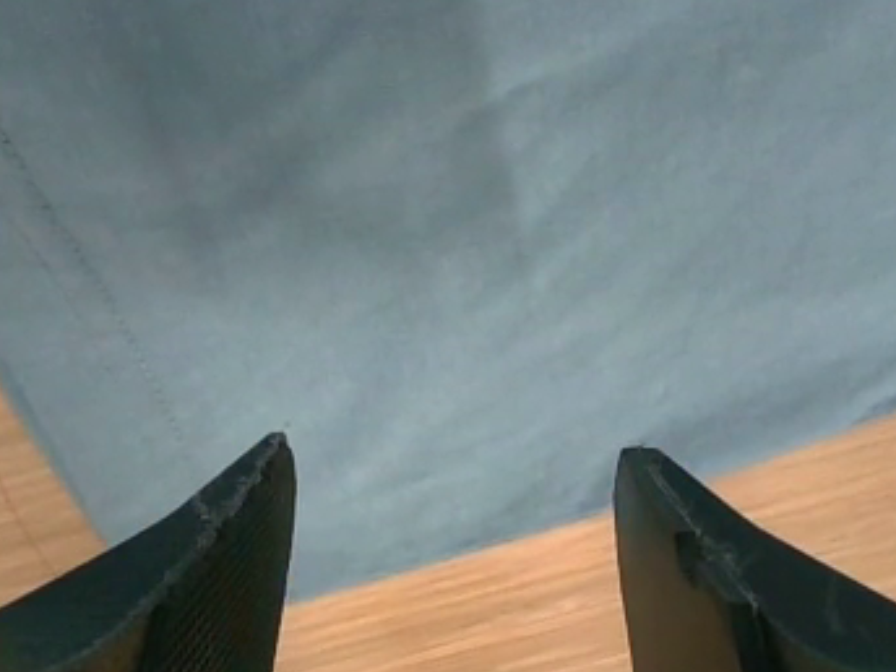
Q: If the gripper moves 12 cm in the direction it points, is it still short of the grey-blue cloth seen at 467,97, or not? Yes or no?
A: No.
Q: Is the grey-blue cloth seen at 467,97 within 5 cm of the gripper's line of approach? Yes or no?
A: Yes.
